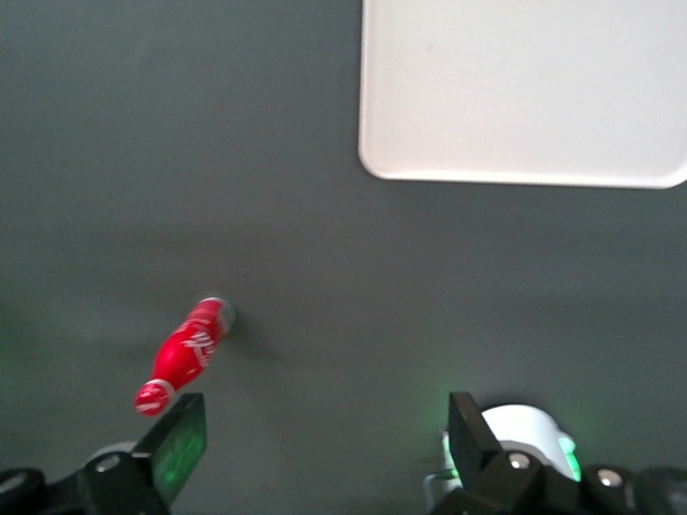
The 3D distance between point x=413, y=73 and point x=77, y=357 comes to 57.9 cm.
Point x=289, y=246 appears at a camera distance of 50.9 cm.
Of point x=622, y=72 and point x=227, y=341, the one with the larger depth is point x=227, y=341.
